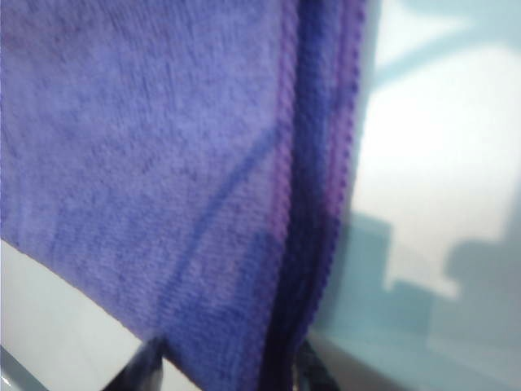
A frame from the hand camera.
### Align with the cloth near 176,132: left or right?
Should be left.

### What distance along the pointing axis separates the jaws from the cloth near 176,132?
About 4.3cm, forward only.

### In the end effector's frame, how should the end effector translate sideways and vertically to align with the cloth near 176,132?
You'd move 1.9cm to the left and 3.9cm up.

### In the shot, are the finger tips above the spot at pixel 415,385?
Yes.

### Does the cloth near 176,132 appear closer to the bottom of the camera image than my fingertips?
No.

